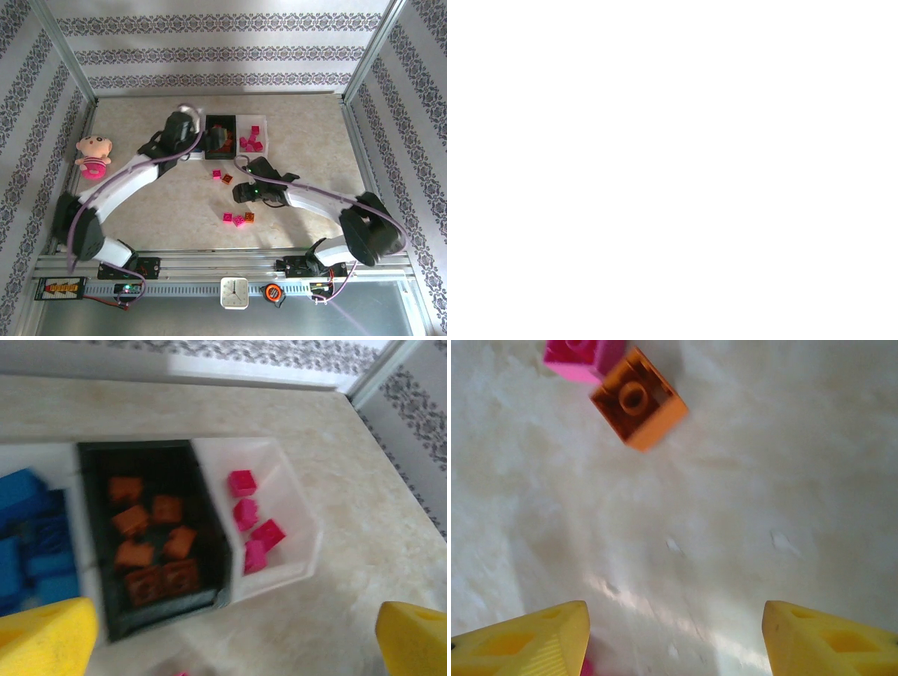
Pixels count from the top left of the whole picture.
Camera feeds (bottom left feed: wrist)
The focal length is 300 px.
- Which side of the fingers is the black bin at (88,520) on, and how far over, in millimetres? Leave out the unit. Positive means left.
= 124
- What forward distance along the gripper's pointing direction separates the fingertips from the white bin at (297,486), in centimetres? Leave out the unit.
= 26.7
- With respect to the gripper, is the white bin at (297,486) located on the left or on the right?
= right
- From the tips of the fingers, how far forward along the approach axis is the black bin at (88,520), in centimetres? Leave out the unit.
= 14.5
